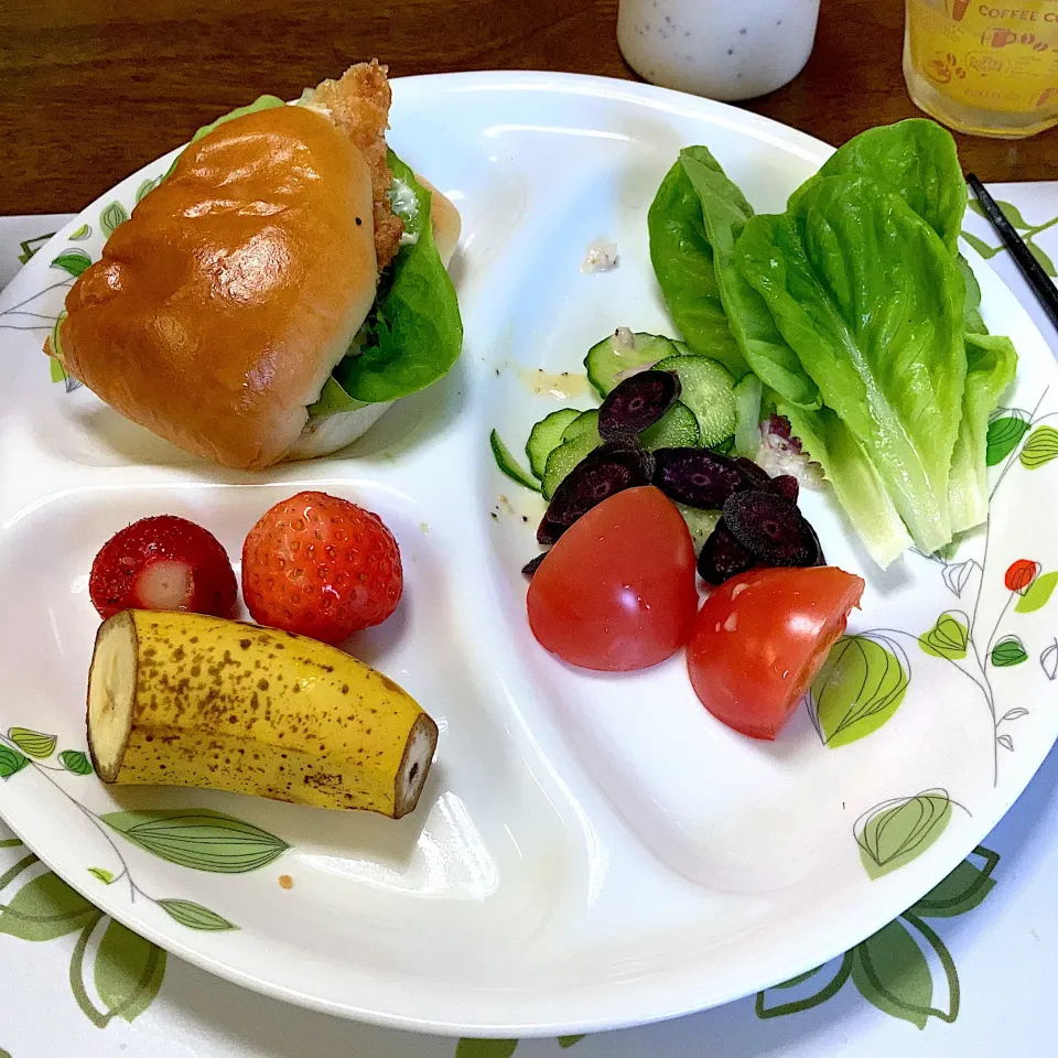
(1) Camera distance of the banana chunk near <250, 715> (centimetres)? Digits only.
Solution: 31.7
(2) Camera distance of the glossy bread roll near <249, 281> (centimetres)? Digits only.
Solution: 36.3
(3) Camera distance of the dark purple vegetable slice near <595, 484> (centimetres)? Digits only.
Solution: 37.2
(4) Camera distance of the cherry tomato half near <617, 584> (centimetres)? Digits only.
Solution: 35.2
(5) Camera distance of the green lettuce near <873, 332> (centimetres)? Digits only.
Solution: 38.7
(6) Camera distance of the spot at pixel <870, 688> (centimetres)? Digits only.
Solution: 35.1
